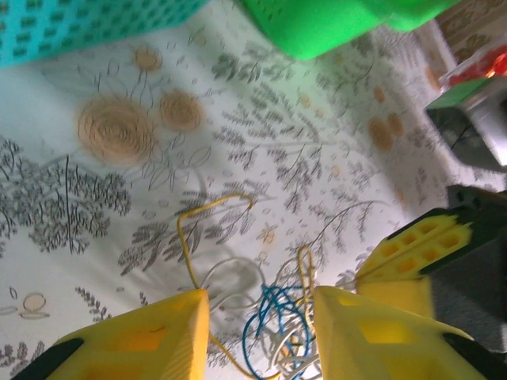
To aim the arm at the teal basket at 37,28, jog it 89 mm left and 77 mm up.
Measured at the fingertips, my distance to the green basket at 305,28 is 212 mm.
Seen from the camera, the teal basket at 37,28 lies at a depth of 121 mm.
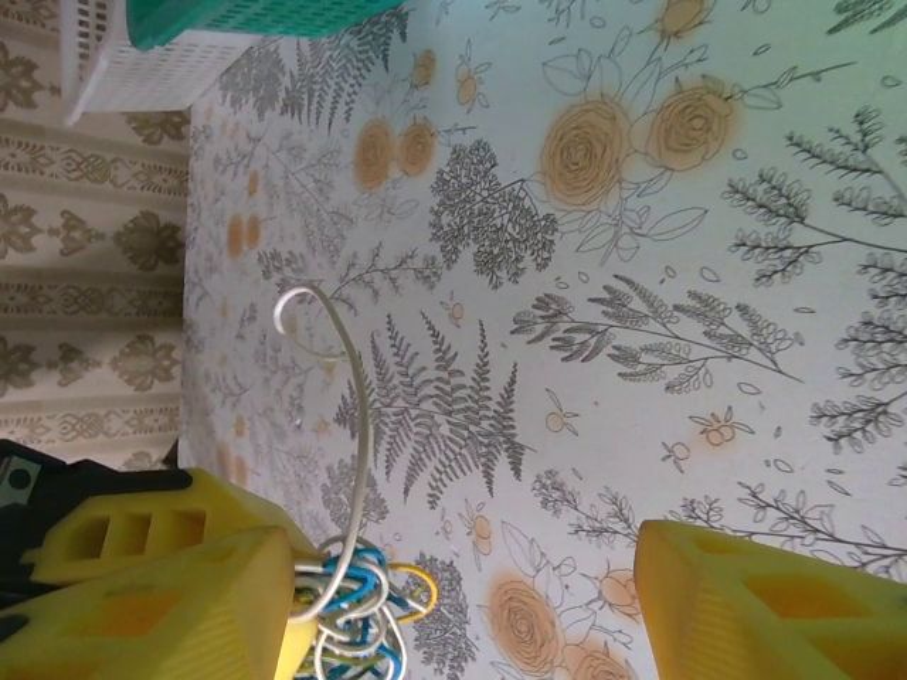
To aim the arm at the teal basket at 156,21, jog it 146 mm left and 99 mm up.
Measured at the fingertips, my distance to the floral table cover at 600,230 is 143 mm.
Seen from the camera, the teal basket lies at a depth of 266 mm.
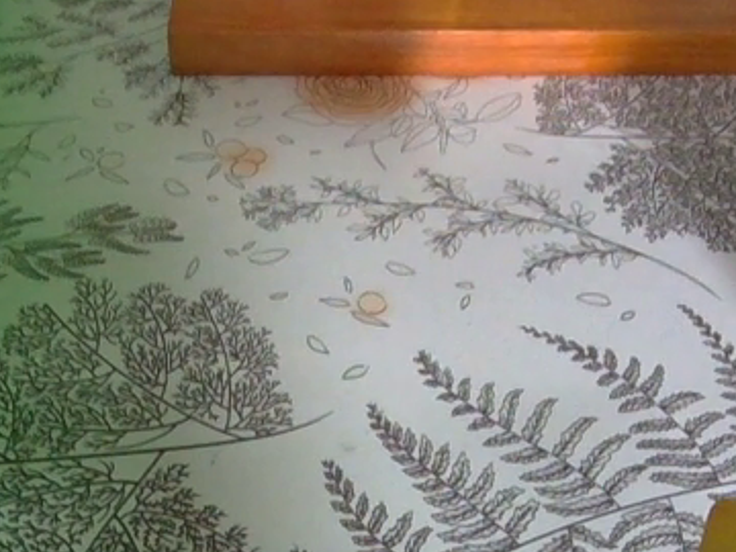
Measured at the fingertips, my distance to the floral table cover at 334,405 is 97 mm.
